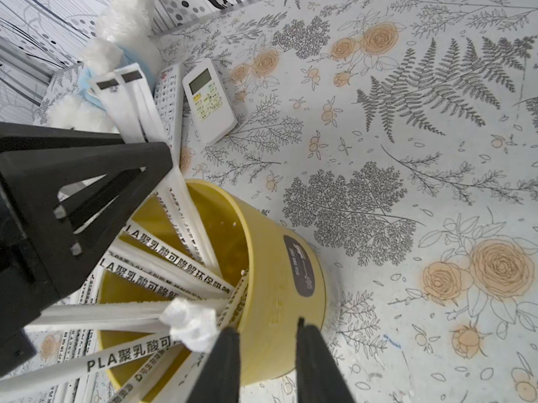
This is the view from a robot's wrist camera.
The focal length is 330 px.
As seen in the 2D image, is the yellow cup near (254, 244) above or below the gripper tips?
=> above
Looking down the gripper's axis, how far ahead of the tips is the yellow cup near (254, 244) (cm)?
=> approximately 7.6 cm
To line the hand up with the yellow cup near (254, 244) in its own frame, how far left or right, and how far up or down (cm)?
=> left: 0.8 cm, down: 3.1 cm
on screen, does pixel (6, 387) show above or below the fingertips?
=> below
